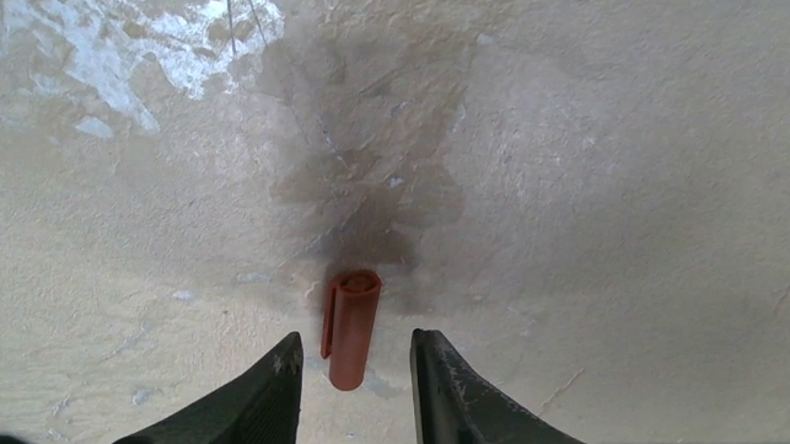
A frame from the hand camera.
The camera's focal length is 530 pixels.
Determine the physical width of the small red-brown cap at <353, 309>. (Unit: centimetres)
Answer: 1.4
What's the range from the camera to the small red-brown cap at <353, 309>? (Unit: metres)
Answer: 0.149
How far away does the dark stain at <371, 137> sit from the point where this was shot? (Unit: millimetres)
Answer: 125
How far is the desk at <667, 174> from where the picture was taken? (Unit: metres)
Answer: 0.130
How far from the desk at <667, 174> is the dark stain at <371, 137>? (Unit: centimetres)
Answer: 7.4
